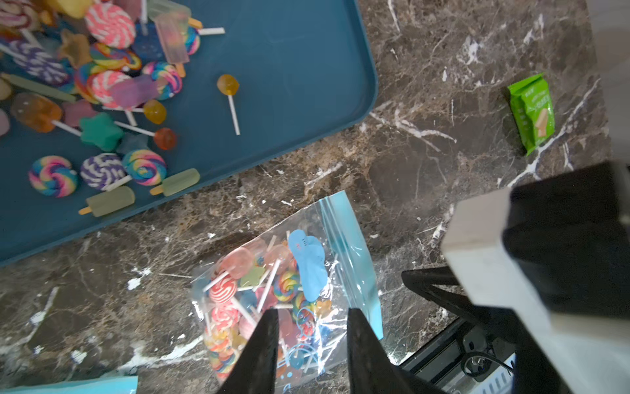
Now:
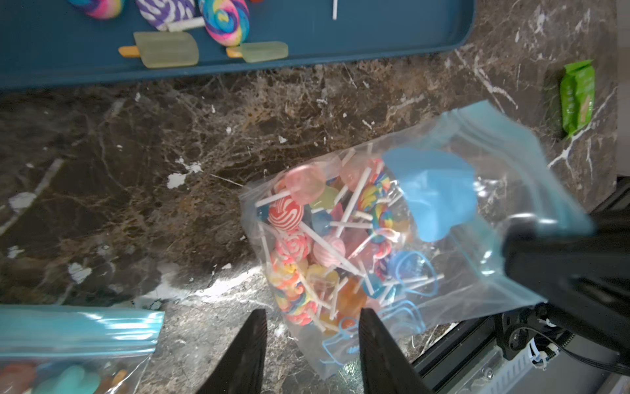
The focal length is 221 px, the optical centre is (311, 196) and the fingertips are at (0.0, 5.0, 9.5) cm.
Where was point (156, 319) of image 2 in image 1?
[132, 382]
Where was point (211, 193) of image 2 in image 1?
[160, 286]
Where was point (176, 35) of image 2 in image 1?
[115, 191]
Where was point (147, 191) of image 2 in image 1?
[115, 295]
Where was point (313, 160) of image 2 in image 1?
[240, 244]
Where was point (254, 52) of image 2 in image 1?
[172, 186]
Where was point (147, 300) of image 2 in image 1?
[126, 368]
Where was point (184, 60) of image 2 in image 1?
[124, 203]
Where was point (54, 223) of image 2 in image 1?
[59, 328]
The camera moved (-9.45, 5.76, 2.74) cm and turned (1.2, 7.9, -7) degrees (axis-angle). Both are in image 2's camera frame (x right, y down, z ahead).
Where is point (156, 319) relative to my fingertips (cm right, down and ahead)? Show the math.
Same point in image 1: (132, 382)
Lens distortion: small
Corrected for the turn = (132, 382) rotated by (-1.2, -7.9, 7) degrees = (44, 389)
Parallax in x = 44 - 156 = -112 px
Pixels from centre = 44 - 311 = -267 px
Depth = (focal length · move right - pixels from centre · move ahead) / parallax = (221 · (-9.45) - (-267) · 2.74) / (-112) = (-2088.45 - (-731.58)) / (-112) = -1356.87 / (-112) = 12.1 cm
Right of the camera ≈ -8.6 cm
Down from the camera ≈ 6.3 cm
From the fingertips = (right, down, depth) - fingertips = (-8.6, 6.3, 12.1) - (0.0, 5.0, 9.5) = (-8.6, 1.3, 2.6) cm
If I closed now, would that point be between the fingertips? no
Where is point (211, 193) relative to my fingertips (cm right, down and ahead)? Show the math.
Same point in image 1: (160, 286)
Lens distortion: small
Corrected for the turn = (160, 286) rotated by (-1.2, -7.9, 7) degrees = (97, 279)
Parallax in x = 97 - 211 = -114 px
Pixels from centre = 97 - 311 = -214 px
Depth = (focal length · move right - pixels from centre · move ahead) / parallax = (221 · (-9.45) - (-214) · 2.74) / (-114) = (-2088.45 - (-586.36)) / (-114) = -1502.09 / (-114) = 13.2 cm
Right of the camera = (x - centre x) · depth / focal length = (211 - 311) · 13.2 / 221 = -6.0 cm
Down from the camera = (y - centre y) · depth / focal length = (193 - 196) · 13.2 / 221 = -0.2 cm
From the fingertips = (right, down, depth) - fingertips = (-6.0, -0.2, 13.2) - (0.0, 5.0, 9.5) = (-6.0, -5.2, 3.7) cm
If I closed now, would that point be between the fingertips? no
